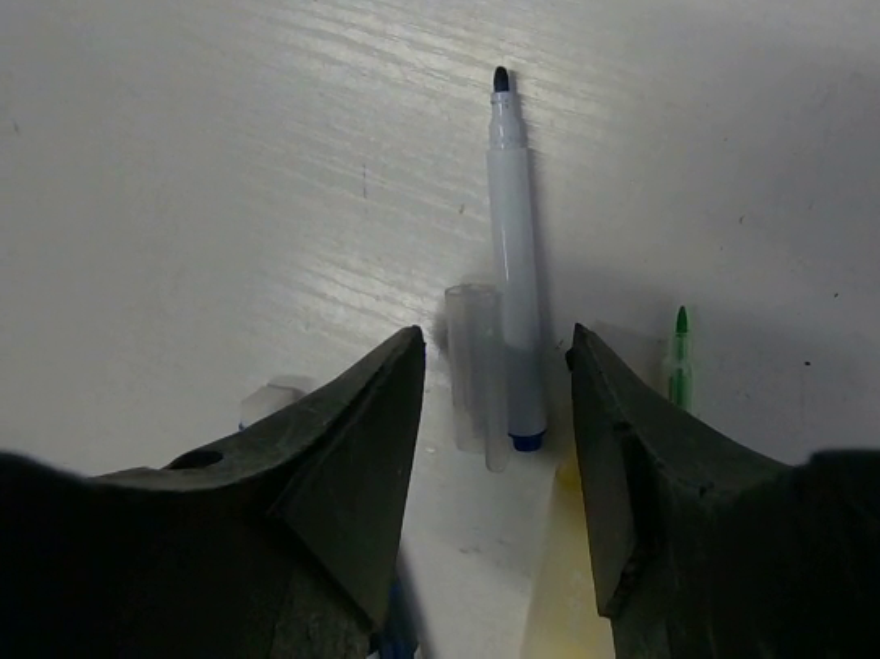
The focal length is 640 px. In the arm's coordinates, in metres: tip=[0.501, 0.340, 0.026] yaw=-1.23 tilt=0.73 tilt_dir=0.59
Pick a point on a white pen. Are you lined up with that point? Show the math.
White pen: pixel (515, 254)
Going straight down, the gripper lands at: (499, 340)
Error right in the image ≈ 0.005 m
Error up in the image ≈ 0.022 m
Image right, in the arm's axes = (cos(yaw), sin(yaw)) = (cos(-1.23), sin(-1.23)) = (0.334, -0.942)
Image up, in the arm's axes = (-sin(yaw), cos(yaw)) = (0.942, 0.334)
Move = error right × image right + error up × image up = 0.005 × (0.334, -0.942) + 0.022 × (0.942, 0.334) = (0.022, 0.003) m
Goal = tip + move = (0.501, 0.340) + (0.022, 0.003) = (0.523, 0.343) m
Length of the move = √(0.022² + 0.003²) = 0.022 m
Lined up (within 0.02 m)? 0.022 ≥ 0.02, so no
